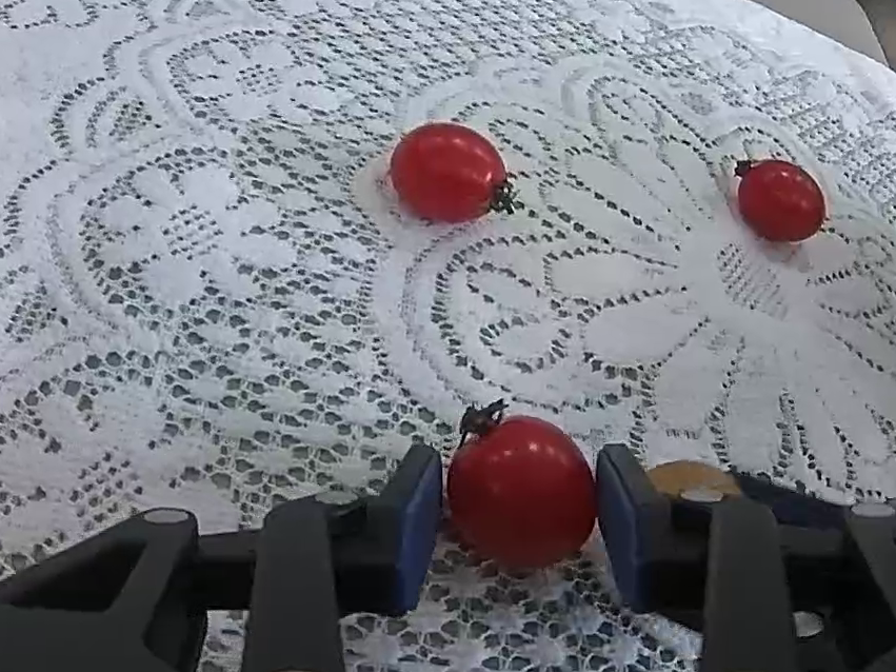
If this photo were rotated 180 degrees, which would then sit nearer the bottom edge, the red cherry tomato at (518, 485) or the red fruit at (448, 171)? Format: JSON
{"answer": "the red fruit"}
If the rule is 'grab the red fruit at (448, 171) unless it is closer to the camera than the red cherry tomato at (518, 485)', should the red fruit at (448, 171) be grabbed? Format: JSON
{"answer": "yes"}
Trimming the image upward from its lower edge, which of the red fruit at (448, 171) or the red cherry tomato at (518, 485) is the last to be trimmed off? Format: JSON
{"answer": "the red fruit"}
